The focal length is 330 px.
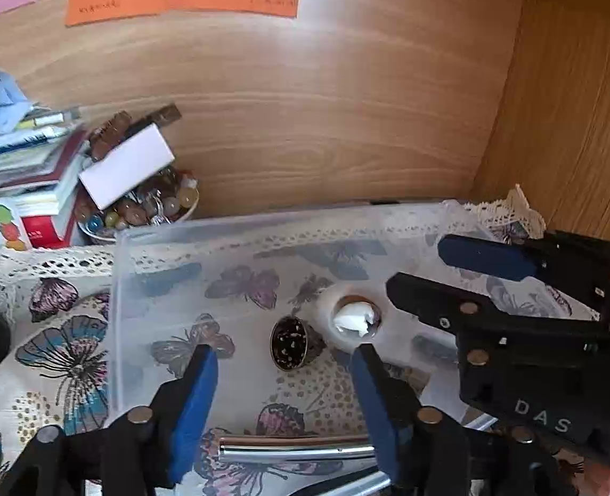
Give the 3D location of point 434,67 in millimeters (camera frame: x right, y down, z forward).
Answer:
(155, -215, 324)

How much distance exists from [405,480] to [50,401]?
0.20 metres

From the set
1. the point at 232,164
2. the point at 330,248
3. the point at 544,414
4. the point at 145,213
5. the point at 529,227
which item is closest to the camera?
the point at 544,414

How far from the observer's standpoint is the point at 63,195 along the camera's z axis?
18.1 centimetres

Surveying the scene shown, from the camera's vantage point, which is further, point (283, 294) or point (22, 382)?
point (283, 294)

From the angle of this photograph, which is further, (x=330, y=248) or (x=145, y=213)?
(x=330, y=248)

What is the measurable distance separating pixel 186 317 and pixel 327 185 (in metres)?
0.23

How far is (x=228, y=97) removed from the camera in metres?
0.28

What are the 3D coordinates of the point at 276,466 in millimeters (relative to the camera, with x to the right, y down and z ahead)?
(-14, 114, 143)

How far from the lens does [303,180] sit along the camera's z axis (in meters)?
0.36

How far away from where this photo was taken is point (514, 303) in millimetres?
275

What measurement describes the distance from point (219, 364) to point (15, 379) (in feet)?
0.47

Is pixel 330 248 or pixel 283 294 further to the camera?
pixel 330 248

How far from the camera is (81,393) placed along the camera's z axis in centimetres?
14.5

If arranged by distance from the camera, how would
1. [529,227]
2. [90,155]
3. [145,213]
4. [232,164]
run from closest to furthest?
1. [90,155]
2. [145,213]
3. [232,164]
4. [529,227]

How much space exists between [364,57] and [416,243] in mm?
202

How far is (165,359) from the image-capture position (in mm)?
183

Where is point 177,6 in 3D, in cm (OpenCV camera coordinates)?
(-10.3, -20.9, 20.7)

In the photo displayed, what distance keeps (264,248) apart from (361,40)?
0.23 meters

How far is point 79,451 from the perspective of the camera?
5.9 cm

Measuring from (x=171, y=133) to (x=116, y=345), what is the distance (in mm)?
229

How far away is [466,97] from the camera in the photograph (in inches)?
14.22

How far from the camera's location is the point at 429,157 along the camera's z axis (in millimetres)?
406
